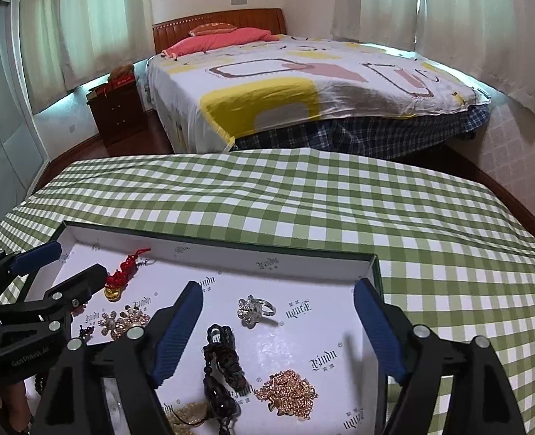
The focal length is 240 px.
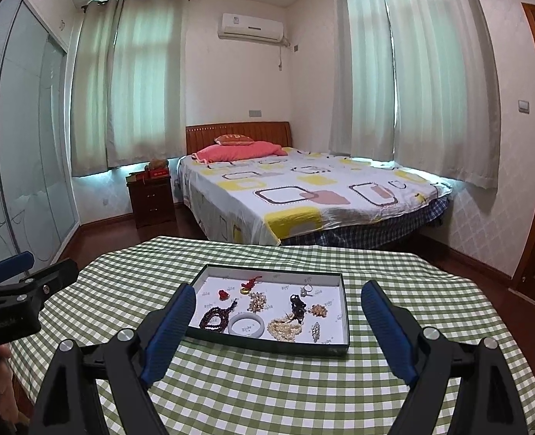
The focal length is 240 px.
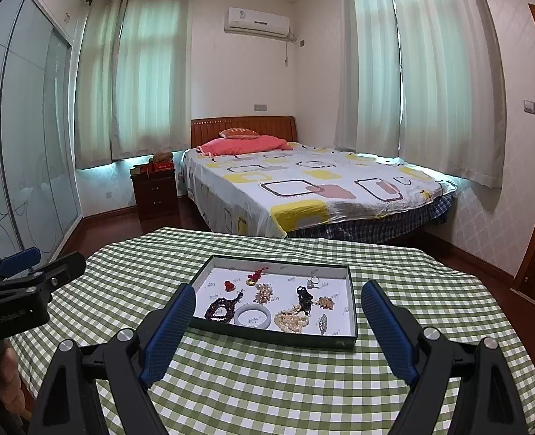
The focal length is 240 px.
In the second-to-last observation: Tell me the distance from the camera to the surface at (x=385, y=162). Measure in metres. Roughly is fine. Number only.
1.79

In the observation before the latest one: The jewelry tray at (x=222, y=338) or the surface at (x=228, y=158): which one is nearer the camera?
jewelry tray at (x=222, y=338)

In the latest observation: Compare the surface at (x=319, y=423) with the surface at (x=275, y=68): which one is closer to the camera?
surface at (x=319, y=423)

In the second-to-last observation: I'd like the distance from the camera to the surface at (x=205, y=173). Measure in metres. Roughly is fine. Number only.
1.64

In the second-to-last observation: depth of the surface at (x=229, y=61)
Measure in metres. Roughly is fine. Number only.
2.44

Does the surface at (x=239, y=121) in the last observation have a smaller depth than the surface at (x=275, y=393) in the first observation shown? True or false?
False.

